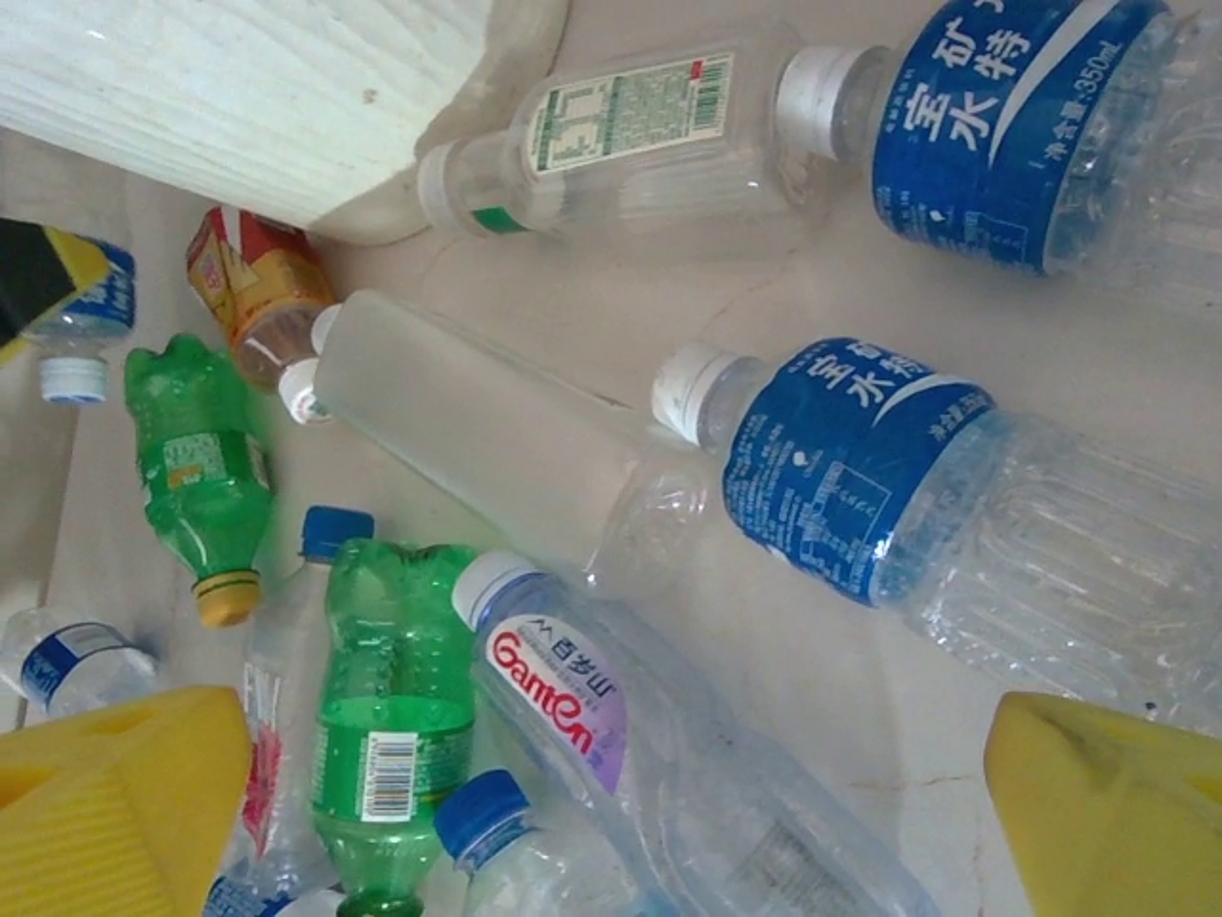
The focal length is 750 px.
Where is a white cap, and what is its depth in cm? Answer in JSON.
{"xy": [684, 381], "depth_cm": 22.6}
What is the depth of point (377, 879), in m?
0.275
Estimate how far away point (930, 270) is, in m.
0.234
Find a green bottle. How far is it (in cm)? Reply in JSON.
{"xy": [201, 459], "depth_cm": 38.0}
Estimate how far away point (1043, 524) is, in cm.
15.5
